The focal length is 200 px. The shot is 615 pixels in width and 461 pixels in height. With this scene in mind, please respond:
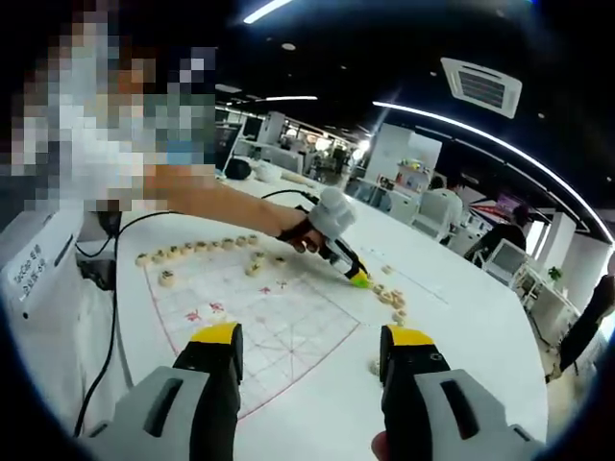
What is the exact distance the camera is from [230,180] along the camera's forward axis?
867 millimetres

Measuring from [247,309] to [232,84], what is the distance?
584.8cm

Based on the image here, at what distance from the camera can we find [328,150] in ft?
16.387

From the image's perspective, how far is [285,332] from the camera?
24.5cm

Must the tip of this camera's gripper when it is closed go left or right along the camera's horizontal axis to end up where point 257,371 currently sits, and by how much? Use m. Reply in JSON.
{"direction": "left", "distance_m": 0.071}

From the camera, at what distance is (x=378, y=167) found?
4850 mm

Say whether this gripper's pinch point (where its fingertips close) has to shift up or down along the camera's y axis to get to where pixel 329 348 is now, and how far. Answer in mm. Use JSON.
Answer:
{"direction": "down", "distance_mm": 98}

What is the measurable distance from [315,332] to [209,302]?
0.506 feet

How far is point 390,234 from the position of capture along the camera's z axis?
78.6 cm

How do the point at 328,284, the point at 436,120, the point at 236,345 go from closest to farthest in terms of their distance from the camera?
1. the point at 236,345
2. the point at 328,284
3. the point at 436,120

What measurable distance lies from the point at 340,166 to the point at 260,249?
490.1 cm

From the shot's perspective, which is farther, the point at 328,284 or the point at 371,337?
the point at 328,284

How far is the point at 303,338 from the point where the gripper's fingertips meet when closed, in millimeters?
145

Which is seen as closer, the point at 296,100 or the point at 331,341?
the point at 331,341

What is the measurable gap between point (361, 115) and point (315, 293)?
559.1 cm

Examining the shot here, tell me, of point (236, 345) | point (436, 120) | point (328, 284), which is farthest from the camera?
point (436, 120)

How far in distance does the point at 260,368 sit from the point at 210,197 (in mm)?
257

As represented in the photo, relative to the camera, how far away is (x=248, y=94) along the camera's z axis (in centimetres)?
452.1

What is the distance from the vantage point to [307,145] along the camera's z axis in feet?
16.648

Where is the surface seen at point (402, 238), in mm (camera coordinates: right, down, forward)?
(378, 24, 783)

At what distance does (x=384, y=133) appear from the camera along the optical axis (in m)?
4.620

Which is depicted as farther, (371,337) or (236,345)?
(371,337)

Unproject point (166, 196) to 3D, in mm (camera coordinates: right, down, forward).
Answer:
(-231, -59, 262)

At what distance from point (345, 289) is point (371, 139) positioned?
5413 millimetres

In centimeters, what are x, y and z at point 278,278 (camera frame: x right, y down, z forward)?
(-5.8, 8.0, 34.9)

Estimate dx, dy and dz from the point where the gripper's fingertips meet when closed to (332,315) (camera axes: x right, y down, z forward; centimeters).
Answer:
(2.3, 7.5, 17.3)

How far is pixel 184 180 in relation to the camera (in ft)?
0.873
